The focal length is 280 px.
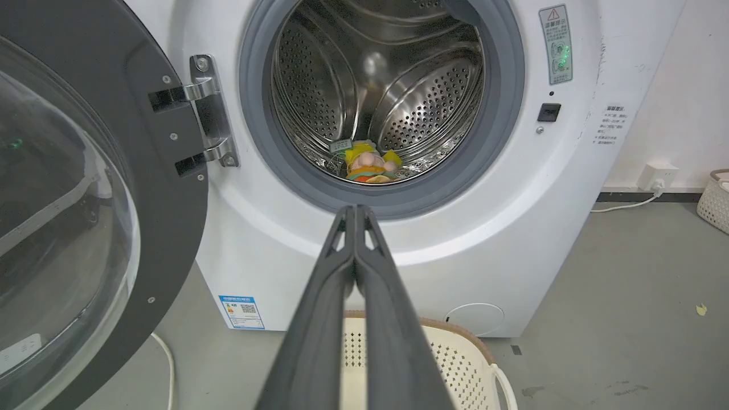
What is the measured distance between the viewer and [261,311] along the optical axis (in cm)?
54.5

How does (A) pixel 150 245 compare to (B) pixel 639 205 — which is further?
(B) pixel 639 205

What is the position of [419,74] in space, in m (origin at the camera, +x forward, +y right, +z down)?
(0.618, 0.131, -0.277)

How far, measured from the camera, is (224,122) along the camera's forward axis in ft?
1.161

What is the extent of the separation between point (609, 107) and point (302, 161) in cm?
40.2

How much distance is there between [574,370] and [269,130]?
0.712 m

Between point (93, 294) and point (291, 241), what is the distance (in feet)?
0.785

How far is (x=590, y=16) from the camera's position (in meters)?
0.264

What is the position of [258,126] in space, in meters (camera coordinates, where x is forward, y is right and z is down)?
(0.358, -0.133, -0.093)

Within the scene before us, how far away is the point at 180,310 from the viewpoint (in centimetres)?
66.0

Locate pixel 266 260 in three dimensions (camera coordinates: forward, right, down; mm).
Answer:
(463, -158, 104)

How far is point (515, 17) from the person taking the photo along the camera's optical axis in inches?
11.05

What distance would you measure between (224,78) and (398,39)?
395 millimetres

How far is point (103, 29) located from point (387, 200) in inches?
14.43

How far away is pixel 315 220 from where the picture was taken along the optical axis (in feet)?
1.437

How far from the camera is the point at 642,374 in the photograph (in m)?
0.506

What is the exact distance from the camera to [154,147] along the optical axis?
10.99 inches

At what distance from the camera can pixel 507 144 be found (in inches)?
14.05

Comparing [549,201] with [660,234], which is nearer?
[549,201]

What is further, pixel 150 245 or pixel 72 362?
pixel 150 245

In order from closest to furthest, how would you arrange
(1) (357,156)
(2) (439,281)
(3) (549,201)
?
1. (3) (549,201)
2. (2) (439,281)
3. (1) (357,156)

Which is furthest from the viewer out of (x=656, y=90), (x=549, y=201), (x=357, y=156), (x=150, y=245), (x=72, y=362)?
(x=656, y=90)

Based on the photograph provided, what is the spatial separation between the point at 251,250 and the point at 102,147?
253 mm
